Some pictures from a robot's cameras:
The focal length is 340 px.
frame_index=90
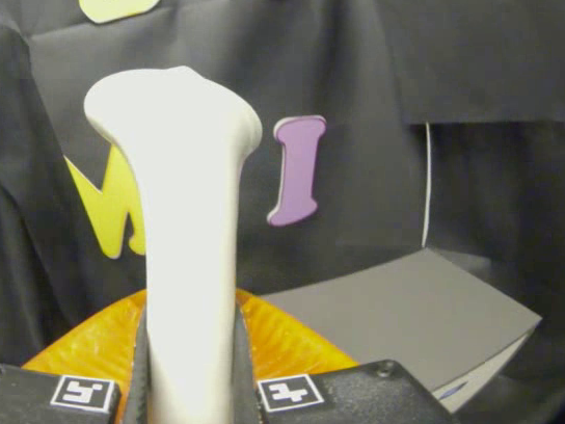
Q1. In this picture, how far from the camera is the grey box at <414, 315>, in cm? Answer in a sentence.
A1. It's 43.3 centimetres away.

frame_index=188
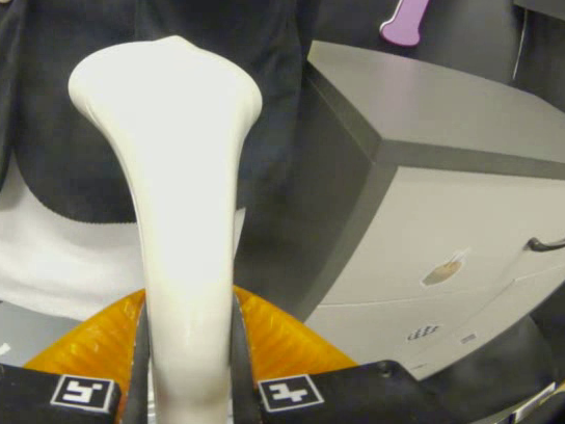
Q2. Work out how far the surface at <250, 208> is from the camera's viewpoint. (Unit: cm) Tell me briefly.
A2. Around 29.6 centimetres.

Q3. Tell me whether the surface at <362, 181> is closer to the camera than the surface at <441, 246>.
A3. yes

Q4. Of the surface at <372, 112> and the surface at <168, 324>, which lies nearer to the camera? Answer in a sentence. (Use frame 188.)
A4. The surface at <168, 324> sits closer.

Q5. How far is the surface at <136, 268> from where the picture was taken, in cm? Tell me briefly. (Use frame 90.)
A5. Around 68.8 centimetres.

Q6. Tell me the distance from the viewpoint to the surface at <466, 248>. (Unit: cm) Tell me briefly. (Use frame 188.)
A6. About 24.1 centimetres.

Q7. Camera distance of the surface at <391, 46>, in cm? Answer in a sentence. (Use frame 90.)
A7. I'd estimate 70.4 centimetres.

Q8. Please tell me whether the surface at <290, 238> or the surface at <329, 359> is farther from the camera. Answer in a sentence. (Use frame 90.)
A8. That's the surface at <290, 238>.

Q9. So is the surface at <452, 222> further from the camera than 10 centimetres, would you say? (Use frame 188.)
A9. yes

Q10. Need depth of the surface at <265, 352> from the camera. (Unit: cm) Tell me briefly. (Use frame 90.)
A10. About 10.0 centimetres from the camera.

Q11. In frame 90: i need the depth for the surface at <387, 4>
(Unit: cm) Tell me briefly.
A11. Roughly 63.7 centimetres from the viewpoint.

